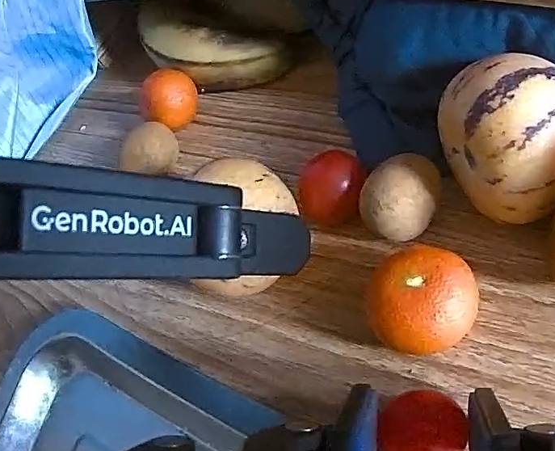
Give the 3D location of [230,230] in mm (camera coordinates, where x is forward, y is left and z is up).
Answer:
(126, 10, -1)

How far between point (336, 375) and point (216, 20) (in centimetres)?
17.9

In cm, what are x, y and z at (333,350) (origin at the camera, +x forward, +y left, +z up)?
(19.5, -1.8, -4.1)

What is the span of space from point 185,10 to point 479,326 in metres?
0.210

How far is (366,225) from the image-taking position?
21.3cm

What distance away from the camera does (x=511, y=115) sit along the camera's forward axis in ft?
0.504

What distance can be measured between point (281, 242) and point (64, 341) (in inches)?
5.18

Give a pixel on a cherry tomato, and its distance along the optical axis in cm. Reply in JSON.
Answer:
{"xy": [422, 431], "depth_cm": 13.4}

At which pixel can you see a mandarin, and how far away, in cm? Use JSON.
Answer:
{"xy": [422, 299], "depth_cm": 16.5}

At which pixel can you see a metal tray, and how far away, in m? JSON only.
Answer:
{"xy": [93, 398], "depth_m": 0.228}

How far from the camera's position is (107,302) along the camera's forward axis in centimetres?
25.3

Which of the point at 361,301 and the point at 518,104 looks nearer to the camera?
the point at 518,104

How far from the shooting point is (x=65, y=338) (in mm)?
233

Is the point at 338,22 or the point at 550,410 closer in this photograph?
the point at 550,410

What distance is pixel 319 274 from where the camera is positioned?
212 mm

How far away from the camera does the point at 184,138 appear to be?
0.282 m

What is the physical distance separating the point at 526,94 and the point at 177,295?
15.0 cm

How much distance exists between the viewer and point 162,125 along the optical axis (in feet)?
0.870

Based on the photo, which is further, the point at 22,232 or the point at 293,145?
the point at 293,145

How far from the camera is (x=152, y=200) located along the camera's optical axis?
0.371 feet
